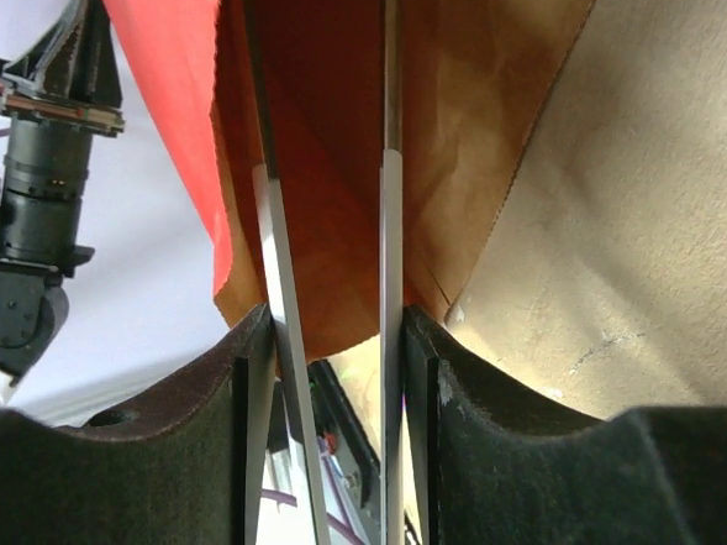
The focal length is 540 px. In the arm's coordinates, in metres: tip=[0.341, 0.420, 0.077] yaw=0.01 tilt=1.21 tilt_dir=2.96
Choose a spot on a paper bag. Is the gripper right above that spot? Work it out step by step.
Paper bag: pixel (496, 6)
Where the gripper would land: (523, 259)
Gap right in the picture ~ -0.028 m
Gap up in the picture ~ 0.067 m
Picture right, in the arm's axes = (cos(yaw), sin(yaw)) = (cos(0.01), sin(0.01)) = (1.000, 0.010)
Picture up, in the arm's axes = (-sin(yaw), cos(yaw)) = (-0.010, 1.000)
Move = gap right * picture right + gap up * picture up = -0.028 * (1.000, 0.010) + 0.067 * (-0.010, 1.000) = (-0.029, 0.067) m
Goal = tip + move = (0.341, 0.420) + (-0.029, 0.067) = (0.312, 0.487) m
Distance to move = sqrt((-0.029)**2 + 0.067**2) = 0.073 m
Lined up (within 0.02 m)? 0.073 >= 0.02, so no
